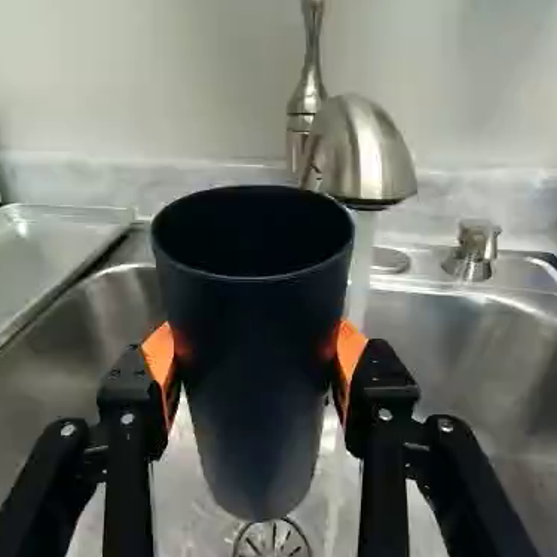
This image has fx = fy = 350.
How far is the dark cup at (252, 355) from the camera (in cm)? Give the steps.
Real span ≈ 16.8 cm
Edge pixels: (252, 186), (252, 520)
Span in pixels = 520 - 186 = 334 px
Distance = focal length × real span / span in pixels = 350 × 16.8 / 334 = 17.6 cm
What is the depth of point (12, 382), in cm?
32.6
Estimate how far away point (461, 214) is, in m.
0.456
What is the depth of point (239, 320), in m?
0.106
